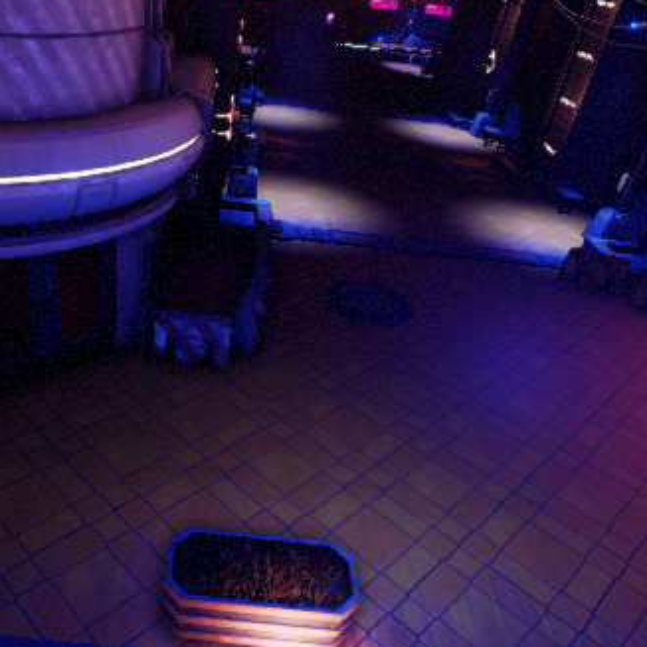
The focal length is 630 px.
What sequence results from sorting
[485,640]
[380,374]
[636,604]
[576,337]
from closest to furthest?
[485,640]
[636,604]
[380,374]
[576,337]

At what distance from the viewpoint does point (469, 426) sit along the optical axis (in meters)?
12.1

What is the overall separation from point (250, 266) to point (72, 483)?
776 cm

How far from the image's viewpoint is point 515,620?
856 centimetres

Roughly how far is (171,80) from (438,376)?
25.0ft

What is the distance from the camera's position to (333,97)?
3665 centimetres

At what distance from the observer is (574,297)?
1805 cm

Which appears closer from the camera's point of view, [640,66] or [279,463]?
[279,463]

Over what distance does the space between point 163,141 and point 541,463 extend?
8.24m

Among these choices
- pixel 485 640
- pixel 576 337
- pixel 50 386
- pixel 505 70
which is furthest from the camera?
pixel 505 70

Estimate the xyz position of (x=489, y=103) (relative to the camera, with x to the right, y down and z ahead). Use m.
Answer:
(7.78, -10.70, 33.77)

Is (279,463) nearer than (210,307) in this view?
Yes

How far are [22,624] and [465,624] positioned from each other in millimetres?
5528

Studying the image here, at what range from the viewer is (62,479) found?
29.0 feet

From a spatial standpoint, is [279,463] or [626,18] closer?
[279,463]

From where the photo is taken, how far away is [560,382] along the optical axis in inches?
555

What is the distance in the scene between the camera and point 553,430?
12518 mm

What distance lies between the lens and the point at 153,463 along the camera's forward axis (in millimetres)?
9520

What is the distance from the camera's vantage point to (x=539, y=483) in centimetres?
1109

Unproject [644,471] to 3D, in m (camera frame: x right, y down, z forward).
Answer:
(5.41, 2.64, 11.96)

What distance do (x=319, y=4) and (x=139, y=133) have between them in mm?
57857

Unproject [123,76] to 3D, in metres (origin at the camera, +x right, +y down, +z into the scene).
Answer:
(-3.01, -3.64, 9.22)

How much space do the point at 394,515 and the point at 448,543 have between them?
0.83 metres
